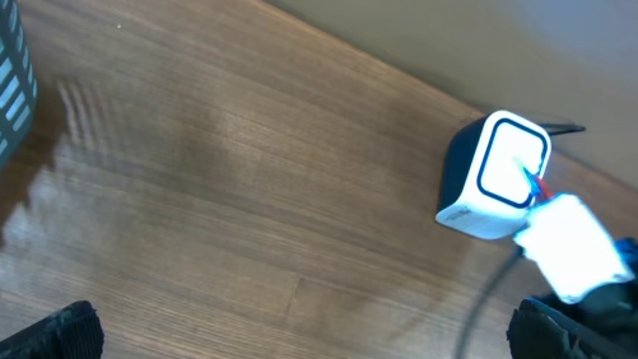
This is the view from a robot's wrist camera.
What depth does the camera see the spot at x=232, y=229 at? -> roughly 391 millimetres
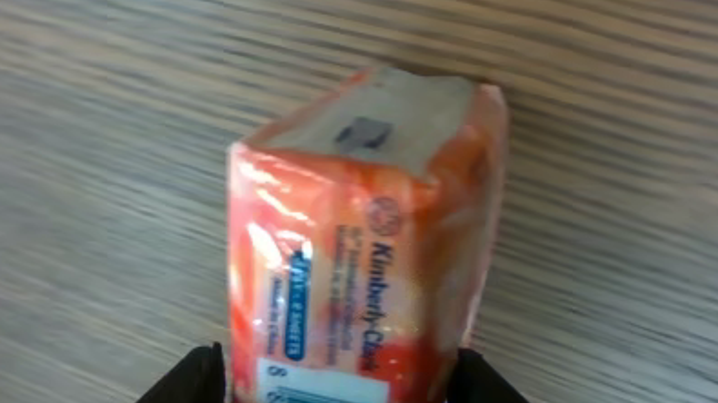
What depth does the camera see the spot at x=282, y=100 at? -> roughly 115 millimetres
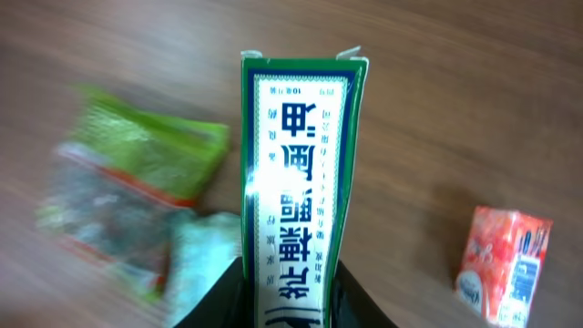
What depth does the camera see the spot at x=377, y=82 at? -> roughly 252 millimetres
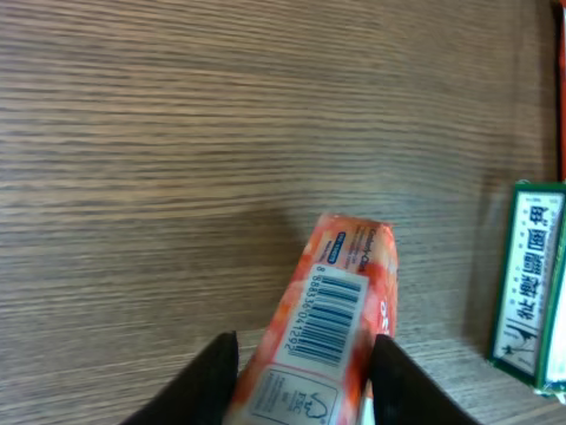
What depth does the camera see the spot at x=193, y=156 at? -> roughly 137 millimetres
